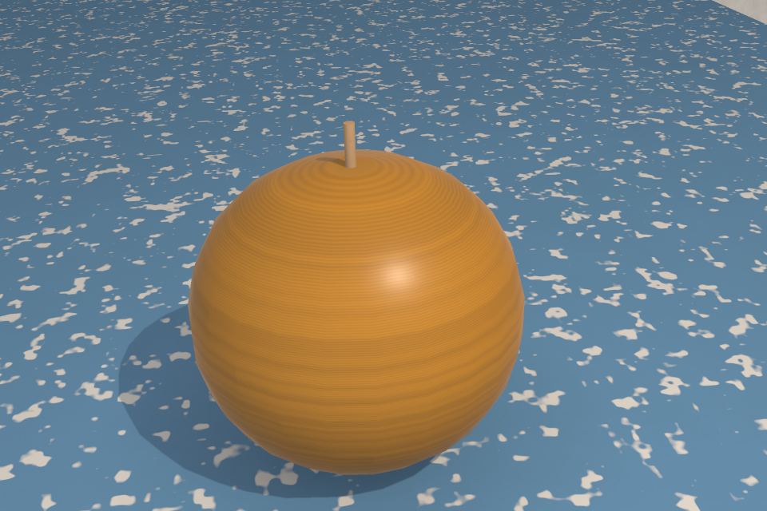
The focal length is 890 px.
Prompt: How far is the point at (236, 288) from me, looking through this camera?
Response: 18.5 cm

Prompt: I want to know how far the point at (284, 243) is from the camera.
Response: 18.2 cm

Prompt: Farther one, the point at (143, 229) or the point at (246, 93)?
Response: the point at (246, 93)

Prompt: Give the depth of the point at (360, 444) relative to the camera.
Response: 18.7 cm

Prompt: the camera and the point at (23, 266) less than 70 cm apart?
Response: yes

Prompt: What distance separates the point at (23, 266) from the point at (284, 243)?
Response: 17.7 cm

